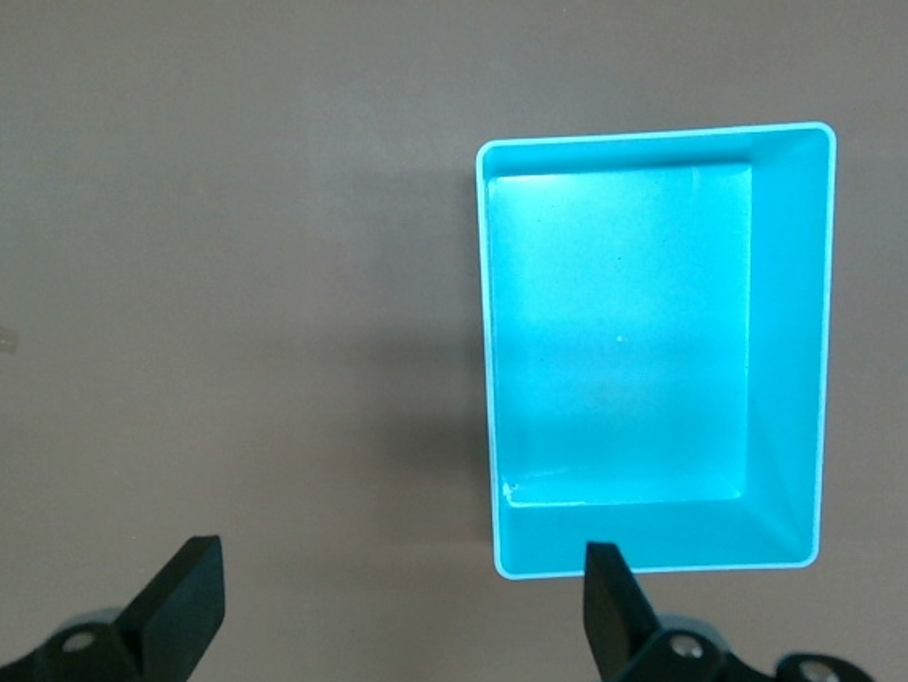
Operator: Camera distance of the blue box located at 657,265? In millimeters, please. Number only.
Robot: 521
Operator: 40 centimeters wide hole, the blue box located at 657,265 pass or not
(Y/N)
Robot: Y
